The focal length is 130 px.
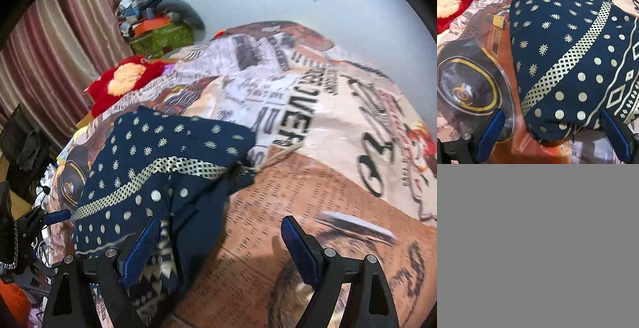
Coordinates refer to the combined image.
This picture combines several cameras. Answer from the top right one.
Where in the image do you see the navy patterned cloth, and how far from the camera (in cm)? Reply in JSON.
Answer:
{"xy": [572, 57], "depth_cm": 11.9}

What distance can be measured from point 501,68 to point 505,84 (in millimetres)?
23

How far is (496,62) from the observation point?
17.7 cm

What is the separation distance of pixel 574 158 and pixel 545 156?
3.9 centimetres

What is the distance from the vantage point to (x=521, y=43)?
0.146 meters

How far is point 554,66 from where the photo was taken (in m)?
0.119

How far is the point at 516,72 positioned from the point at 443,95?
10.0 centimetres

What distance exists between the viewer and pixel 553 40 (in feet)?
0.427

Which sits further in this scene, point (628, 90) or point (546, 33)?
point (546, 33)

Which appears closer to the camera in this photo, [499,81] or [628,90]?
[628,90]

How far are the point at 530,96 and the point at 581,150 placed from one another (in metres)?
0.102

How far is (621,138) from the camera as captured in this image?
6.5 cm

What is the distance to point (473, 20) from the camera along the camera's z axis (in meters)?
0.191

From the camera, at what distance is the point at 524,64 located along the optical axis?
136mm

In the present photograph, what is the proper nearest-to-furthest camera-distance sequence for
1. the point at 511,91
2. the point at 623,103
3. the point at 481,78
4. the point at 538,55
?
the point at 623,103 → the point at 538,55 → the point at 481,78 → the point at 511,91

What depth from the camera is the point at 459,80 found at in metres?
0.143

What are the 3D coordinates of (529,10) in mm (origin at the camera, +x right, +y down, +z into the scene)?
(-14, -96, 156)

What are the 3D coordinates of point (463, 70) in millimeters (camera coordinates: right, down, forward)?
(-98, -13, 149)

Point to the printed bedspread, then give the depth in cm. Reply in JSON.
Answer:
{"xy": [471, 70], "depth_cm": 15.5}
